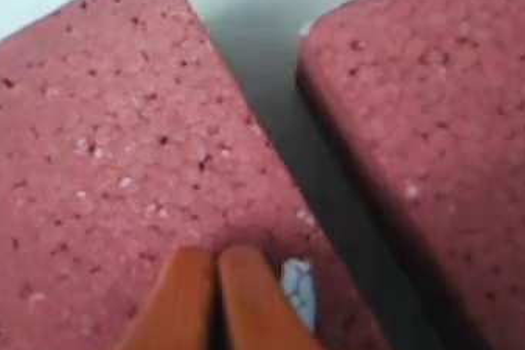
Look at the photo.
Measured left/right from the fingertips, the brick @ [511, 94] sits 52 mm right.
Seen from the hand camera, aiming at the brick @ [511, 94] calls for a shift up.
